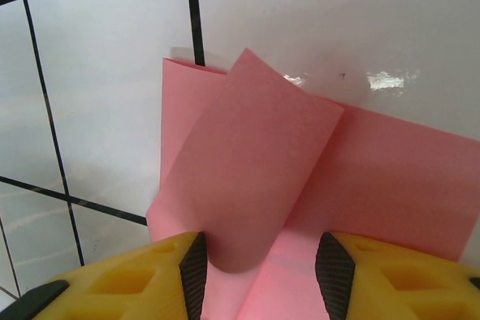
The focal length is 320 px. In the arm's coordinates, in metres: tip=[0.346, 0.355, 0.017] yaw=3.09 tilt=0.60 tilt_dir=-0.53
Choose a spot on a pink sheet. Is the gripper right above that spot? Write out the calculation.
Pink sheet: at (392, 179)
Where the gripper would land: (272, 241)
Offset right in the image: about 0.032 m
Offset up in the image: about 0.024 m
Image right, in the arm's axes = (cos(yaw), sin(yaw)) = (cos(3.09), sin(3.09)) = (-0.999, 0.052)
Image up, in the arm's axes = (-sin(yaw), cos(yaw)) = (-0.052, -0.999)
Move = offset right * image right + offset up * image up = 0.032 * (-0.999, 0.052) + 0.024 * (-0.052, -0.999) = (-0.033, -0.022) m
Target = tip + move = (0.346, 0.355) + (-0.033, -0.022) = (0.313, 0.333) m
Length of the move = sqrt((-0.033)^2 + (-0.022)^2) = 0.040 m
Lined up (within 0.02 m)? 0.040 >= 0.02, so no
